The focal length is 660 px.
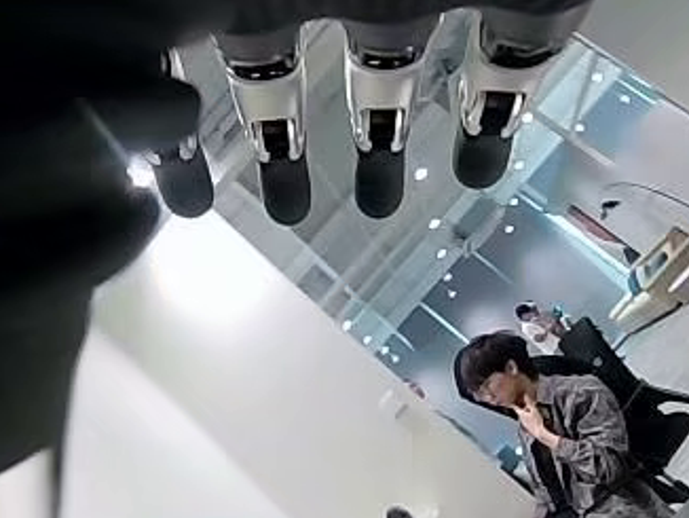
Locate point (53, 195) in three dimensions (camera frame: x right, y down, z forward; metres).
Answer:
(-0.022, -0.005, 0.051)

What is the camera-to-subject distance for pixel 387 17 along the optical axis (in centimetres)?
8.9

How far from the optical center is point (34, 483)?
0.062m

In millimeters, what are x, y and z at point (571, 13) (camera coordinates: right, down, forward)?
(32, -34, 99)

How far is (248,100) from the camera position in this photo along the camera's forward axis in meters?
0.163

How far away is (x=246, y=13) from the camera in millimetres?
88

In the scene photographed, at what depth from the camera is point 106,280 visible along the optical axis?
0.060 metres

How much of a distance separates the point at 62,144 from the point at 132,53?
1.0cm

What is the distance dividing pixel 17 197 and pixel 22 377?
1.6 cm

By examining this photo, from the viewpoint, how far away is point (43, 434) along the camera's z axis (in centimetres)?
6.1

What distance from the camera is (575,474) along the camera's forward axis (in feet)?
6.227

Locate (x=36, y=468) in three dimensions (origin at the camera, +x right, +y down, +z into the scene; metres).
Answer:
(-0.029, 0.020, 0.061)

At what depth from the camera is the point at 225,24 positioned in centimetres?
6.6

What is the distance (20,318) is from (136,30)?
0.025 m

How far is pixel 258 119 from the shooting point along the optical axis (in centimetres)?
17.4
